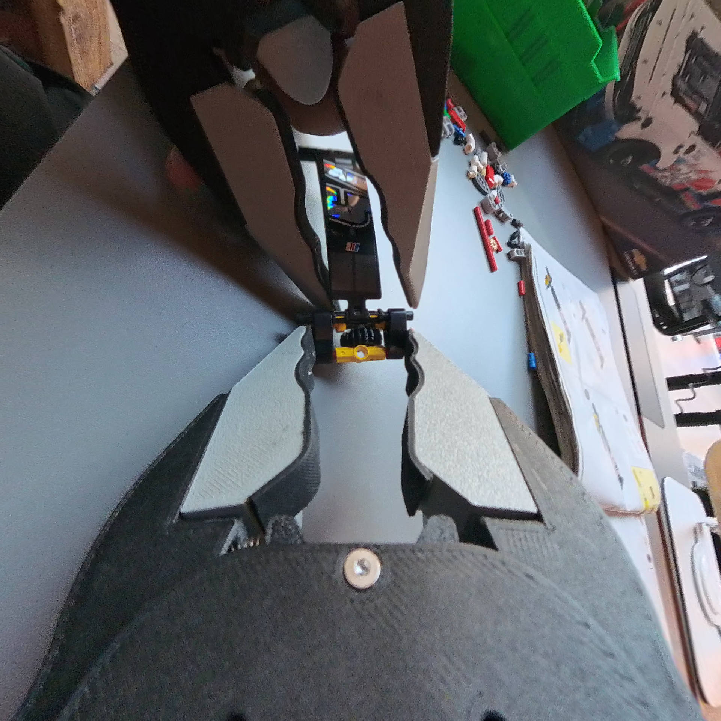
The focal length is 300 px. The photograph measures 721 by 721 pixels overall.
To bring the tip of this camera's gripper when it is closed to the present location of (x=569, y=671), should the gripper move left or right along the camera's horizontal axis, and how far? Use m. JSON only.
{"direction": "right", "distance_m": 0.028}

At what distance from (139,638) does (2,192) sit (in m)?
0.265

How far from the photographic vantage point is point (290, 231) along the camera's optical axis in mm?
123

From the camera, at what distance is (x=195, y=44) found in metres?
0.091

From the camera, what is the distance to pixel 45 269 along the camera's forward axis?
103 mm

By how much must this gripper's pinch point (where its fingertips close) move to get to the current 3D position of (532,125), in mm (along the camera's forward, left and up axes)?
(180, -189, 244)

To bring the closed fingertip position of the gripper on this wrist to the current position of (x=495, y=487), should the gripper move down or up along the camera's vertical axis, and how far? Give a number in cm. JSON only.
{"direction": "down", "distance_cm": 4.2}

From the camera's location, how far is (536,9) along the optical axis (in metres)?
0.267

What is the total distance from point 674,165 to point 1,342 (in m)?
0.729

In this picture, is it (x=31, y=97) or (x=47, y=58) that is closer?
(x=31, y=97)

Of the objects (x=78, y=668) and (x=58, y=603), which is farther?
(x=58, y=603)

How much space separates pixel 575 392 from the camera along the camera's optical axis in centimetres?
26.7

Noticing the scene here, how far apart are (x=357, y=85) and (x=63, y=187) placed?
112 millimetres

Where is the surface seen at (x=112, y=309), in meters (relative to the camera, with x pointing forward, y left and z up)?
(0.110, 0.091, 0.018)

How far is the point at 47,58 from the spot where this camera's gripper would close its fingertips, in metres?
1.047

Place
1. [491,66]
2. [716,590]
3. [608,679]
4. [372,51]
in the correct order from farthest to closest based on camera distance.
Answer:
1. [716,590]
2. [491,66]
3. [372,51]
4. [608,679]

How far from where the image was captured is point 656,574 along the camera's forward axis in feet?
1.021

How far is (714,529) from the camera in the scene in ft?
1.324

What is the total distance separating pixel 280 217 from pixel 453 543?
121mm

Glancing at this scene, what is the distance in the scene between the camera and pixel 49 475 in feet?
0.301

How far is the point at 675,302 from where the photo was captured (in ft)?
6.267

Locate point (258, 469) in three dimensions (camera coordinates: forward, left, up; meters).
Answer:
(0.070, 0.024, -0.025)

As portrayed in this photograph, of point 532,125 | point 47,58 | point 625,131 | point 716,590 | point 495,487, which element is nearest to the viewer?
point 495,487

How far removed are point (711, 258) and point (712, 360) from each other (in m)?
5.149

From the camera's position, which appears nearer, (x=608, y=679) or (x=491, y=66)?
(x=608, y=679)

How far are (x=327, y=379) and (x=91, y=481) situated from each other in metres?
0.094

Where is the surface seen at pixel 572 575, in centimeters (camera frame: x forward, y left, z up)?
(5.3, -3.7, -3.7)
